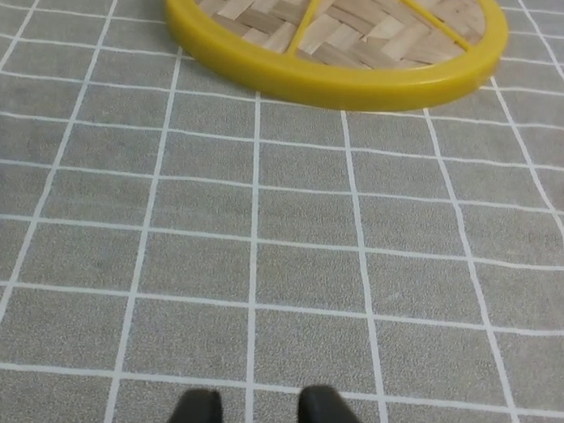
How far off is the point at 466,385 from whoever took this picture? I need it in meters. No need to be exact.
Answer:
0.28 meters
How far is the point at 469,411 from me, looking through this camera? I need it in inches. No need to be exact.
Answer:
11 inches
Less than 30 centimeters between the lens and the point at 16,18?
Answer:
Nope
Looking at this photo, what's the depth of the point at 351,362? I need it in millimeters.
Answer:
284 millimeters
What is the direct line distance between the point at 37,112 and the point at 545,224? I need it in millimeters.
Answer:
265 millimeters
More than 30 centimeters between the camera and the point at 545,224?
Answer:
Yep
